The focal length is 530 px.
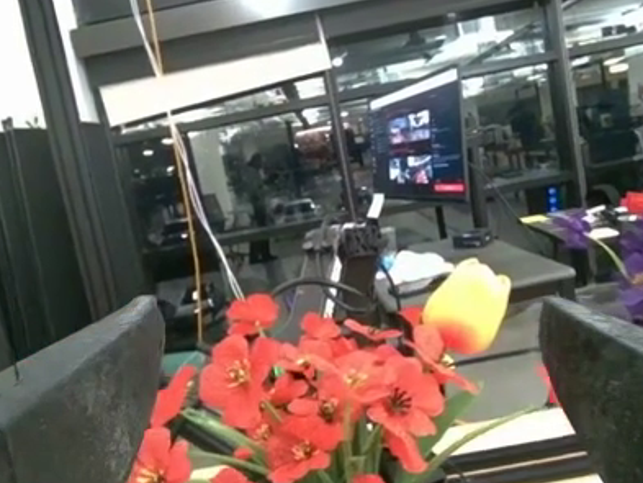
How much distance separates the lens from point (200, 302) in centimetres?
360.0

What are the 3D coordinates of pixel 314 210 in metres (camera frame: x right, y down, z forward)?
(-0.046, -0.216, 3.622)

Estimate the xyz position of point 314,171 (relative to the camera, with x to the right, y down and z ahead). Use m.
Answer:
(-0.046, -0.483, 3.602)

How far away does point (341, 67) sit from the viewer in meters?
3.568

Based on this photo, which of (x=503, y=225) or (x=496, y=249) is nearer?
(x=496, y=249)

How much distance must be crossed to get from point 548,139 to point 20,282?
3.420 m

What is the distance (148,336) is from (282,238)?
3482 millimetres

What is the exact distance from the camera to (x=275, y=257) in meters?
3.600

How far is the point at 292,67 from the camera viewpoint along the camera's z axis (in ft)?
11.353

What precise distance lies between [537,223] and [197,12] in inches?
94.00

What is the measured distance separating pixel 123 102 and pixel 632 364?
374.1cm

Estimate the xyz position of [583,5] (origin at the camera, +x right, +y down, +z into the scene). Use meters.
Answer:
(1.793, -1.617, 3.571)

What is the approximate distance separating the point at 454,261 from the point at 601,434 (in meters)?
1.442

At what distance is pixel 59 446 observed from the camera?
0.069 metres

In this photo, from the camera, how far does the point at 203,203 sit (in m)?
3.582

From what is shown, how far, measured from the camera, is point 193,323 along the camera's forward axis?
144.25 inches

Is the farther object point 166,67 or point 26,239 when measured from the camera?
point 166,67

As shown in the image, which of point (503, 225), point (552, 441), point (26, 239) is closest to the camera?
point (552, 441)

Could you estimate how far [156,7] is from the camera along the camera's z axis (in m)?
3.273

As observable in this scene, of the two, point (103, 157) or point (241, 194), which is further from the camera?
point (241, 194)

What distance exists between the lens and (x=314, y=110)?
353.5 centimetres

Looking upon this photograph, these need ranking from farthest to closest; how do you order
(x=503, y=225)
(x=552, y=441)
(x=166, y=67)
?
1. (x=166, y=67)
2. (x=503, y=225)
3. (x=552, y=441)

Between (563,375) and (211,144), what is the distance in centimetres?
359.0
